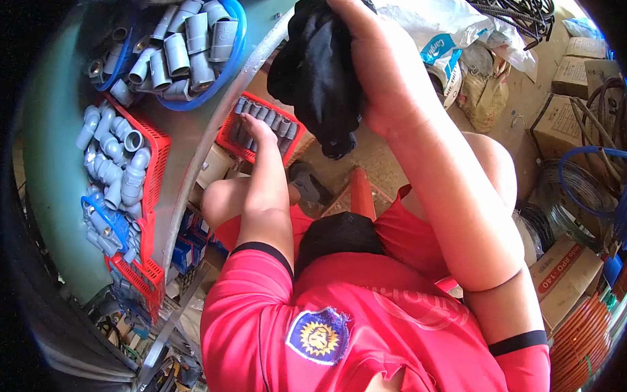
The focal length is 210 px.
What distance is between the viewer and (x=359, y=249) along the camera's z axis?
382 mm

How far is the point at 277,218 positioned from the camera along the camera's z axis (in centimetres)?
36.6

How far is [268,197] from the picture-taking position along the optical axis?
0.414 m

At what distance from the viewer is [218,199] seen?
0.467m

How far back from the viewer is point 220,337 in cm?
14.5

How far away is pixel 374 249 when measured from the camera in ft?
1.244

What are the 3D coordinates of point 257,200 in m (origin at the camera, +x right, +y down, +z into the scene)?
(-0.110, 0.007, 0.401)

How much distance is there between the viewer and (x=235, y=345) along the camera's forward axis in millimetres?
140

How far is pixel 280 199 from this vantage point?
429mm

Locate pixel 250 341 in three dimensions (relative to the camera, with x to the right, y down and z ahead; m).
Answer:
(-0.057, 0.125, 0.144)

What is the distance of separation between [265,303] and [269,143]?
1.438 feet

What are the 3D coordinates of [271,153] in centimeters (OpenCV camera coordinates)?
(-10.8, -10.8, 52.2)

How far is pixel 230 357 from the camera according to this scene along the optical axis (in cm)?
13.0
